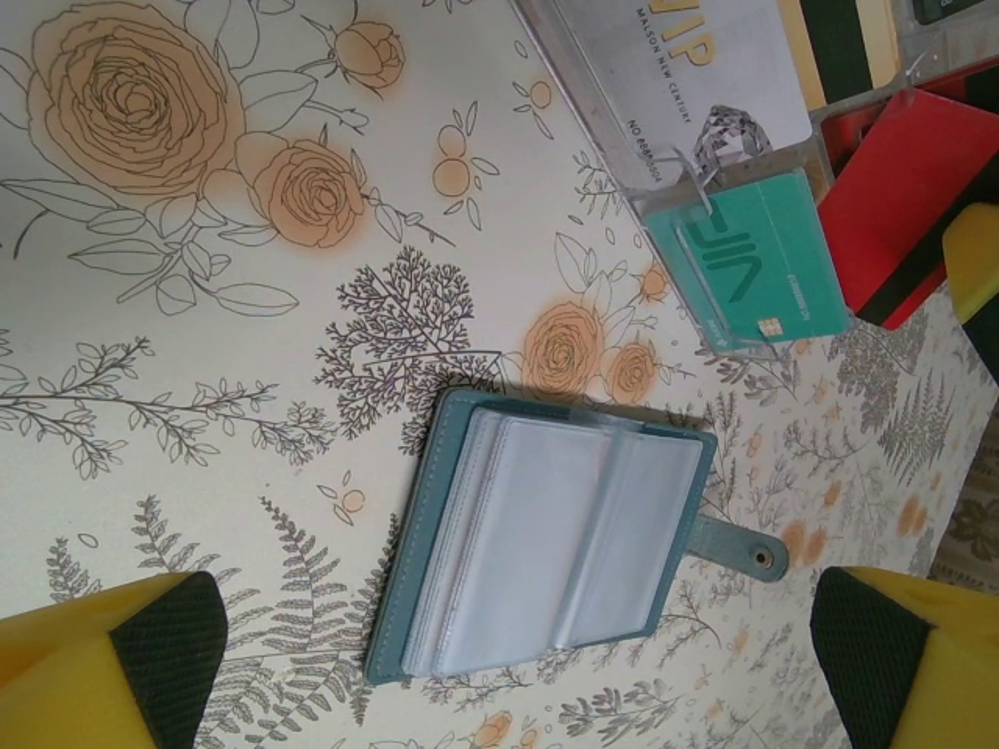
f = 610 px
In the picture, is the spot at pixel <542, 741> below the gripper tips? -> yes
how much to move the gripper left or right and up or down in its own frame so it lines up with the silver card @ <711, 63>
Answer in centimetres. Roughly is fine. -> 6 centimetres right and 8 centimetres up
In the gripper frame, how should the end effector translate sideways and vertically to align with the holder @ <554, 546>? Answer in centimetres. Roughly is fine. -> 2 centimetres right and 9 centimetres down
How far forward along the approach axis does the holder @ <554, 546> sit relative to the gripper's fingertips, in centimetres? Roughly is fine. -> 11 centimetres
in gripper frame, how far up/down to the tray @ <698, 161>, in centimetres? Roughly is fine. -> 5 centimetres up
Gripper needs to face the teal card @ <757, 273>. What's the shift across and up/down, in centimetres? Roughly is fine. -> 10 centimetres right and 0 centimetres up
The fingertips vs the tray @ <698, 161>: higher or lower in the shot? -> lower
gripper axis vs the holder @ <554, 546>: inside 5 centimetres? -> no
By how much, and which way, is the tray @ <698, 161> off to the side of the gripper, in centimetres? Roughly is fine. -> 6 centimetres right
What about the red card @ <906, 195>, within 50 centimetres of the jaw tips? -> yes
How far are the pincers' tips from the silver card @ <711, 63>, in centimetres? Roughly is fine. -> 16 centimetres
